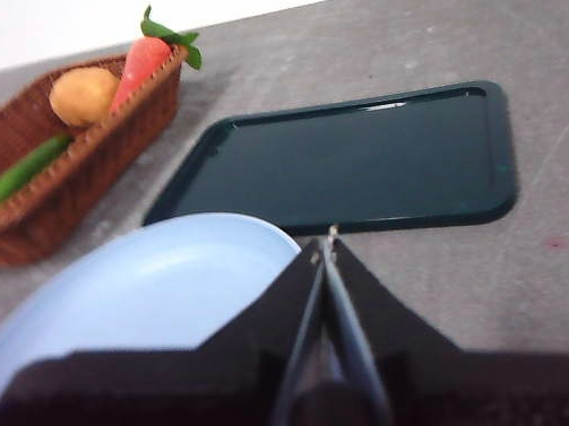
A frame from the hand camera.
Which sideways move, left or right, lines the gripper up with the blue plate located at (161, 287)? left
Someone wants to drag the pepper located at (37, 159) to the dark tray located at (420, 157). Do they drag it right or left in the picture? right
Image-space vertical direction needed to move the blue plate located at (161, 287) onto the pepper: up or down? up
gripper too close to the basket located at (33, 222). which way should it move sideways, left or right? right
